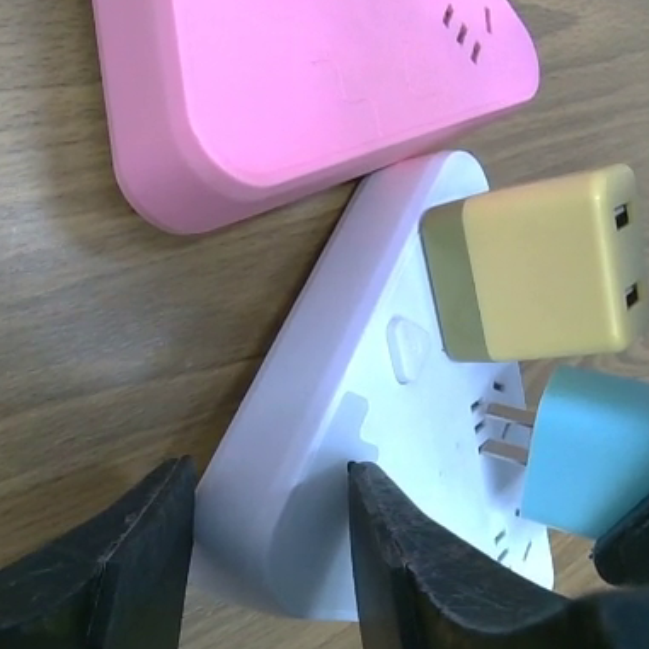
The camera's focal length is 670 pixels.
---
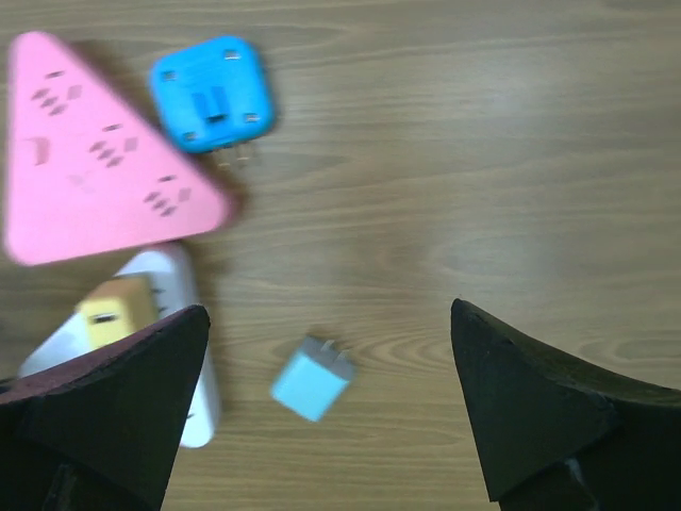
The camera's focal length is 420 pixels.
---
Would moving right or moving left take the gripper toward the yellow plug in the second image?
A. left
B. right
A.
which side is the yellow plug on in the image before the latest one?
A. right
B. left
A.
